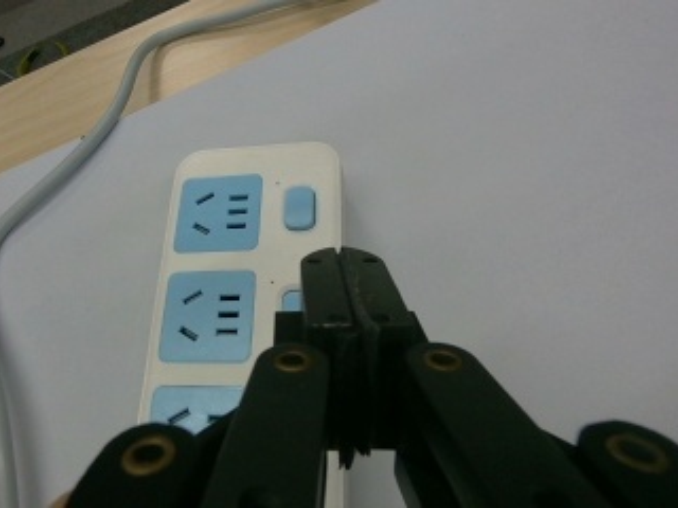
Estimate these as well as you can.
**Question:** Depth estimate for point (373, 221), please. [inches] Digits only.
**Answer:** 8.2

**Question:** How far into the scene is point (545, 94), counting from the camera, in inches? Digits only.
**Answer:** 9.1

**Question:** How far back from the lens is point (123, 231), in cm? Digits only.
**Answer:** 21.4

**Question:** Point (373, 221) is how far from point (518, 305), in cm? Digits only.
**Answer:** 6.8

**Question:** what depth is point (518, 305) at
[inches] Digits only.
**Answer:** 7.4

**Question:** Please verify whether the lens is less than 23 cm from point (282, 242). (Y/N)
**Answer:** Y

